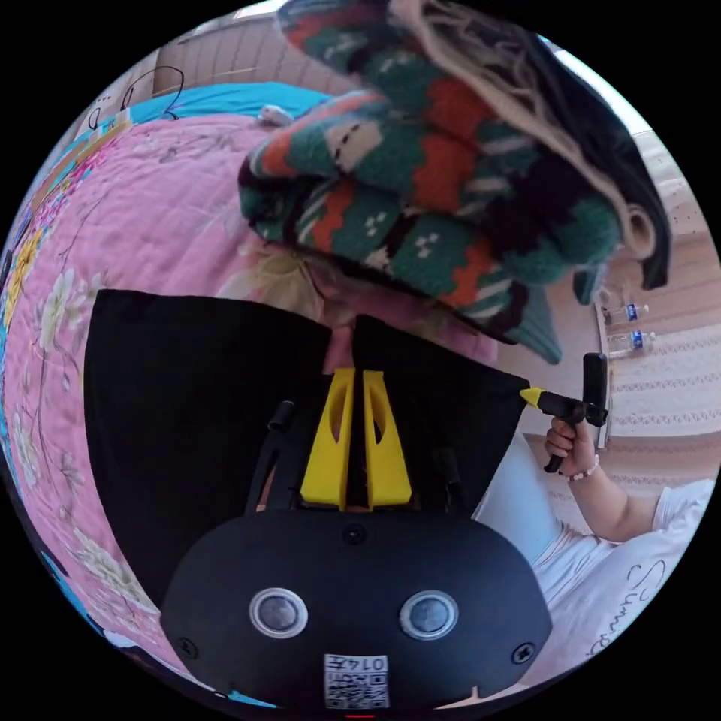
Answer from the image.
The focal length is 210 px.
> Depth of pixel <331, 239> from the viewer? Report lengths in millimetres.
126 mm.
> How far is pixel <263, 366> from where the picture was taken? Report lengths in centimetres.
14.3 cm.
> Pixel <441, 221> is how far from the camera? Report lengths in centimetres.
10.2 cm.
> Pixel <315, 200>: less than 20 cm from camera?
Yes.
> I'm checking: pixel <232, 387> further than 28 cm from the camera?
No.
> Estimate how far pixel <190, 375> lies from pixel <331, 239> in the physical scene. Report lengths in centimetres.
13.8 cm.
